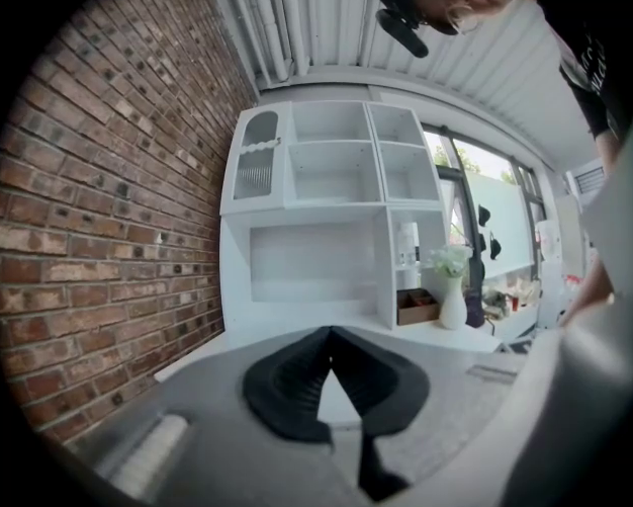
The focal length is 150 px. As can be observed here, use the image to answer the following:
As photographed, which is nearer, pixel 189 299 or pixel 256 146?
pixel 189 299

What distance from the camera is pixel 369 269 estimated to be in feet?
2.675

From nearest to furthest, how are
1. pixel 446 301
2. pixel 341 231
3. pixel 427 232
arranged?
pixel 446 301, pixel 427 232, pixel 341 231

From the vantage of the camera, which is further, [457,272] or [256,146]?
[256,146]

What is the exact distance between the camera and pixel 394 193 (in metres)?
0.775

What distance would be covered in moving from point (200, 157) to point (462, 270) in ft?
3.835

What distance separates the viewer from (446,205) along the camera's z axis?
1203mm

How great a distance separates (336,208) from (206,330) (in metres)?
0.797

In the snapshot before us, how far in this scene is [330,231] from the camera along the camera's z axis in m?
0.835

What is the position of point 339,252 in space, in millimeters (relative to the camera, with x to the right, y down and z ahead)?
(125, -6, 829)

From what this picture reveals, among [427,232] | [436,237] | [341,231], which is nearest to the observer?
[436,237]

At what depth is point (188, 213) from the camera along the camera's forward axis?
0.523 m

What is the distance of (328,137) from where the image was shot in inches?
32.32

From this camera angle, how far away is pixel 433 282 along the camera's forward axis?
1.901 feet

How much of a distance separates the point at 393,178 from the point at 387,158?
0.511 ft

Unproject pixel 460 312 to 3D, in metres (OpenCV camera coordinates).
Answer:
(0.526, 0.220, 0.407)

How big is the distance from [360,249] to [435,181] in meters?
0.506

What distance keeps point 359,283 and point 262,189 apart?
0.674 m

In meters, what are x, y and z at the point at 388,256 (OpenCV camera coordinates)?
(0.283, 0.013, 0.559)

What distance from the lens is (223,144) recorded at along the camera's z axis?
69.0 cm

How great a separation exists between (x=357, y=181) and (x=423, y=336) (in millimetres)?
809

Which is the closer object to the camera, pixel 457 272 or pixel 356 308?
pixel 457 272

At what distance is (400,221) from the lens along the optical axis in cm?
70.7
